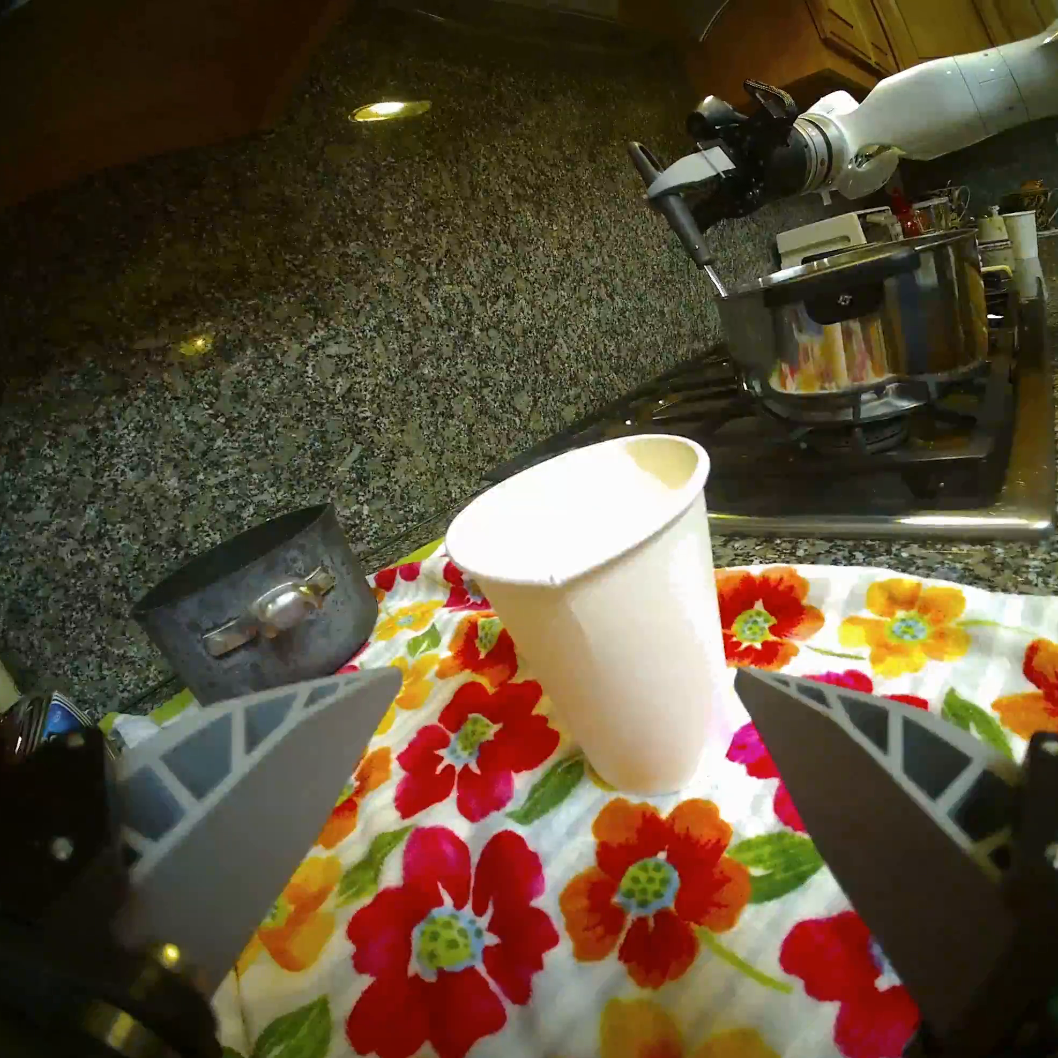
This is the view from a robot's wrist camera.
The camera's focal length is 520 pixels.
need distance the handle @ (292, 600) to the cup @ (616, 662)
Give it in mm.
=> 241 millimeters
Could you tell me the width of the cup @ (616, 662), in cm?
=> 6.5 centimeters
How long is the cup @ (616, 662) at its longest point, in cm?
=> 10.5 centimeters
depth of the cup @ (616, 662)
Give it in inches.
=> 5.7 inches
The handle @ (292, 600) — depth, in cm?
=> 30.5 centimeters
